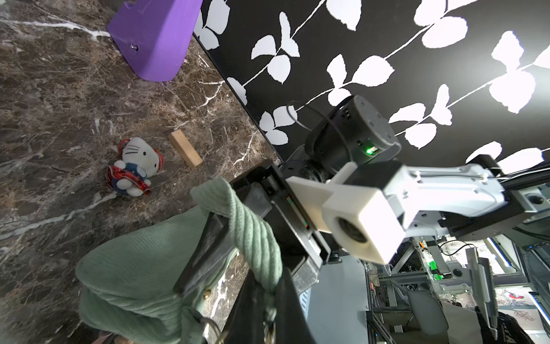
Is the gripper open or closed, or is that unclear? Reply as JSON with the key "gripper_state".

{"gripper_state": "unclear"}

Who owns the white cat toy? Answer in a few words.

Can't tell from the photo.

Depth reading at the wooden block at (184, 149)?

37.7 centimeters

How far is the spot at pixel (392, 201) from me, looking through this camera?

9.5 centimeters

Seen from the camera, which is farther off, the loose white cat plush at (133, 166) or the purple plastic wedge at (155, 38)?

the purple plastic wedge

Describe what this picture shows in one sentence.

A robot gripper is at a brown marble-patterned surface with a pale green fabric item against its fingers, near a small white cat toy, a small wooden block and a purple object, with another robot arm and a dark leaf-patterned backdrop behind.

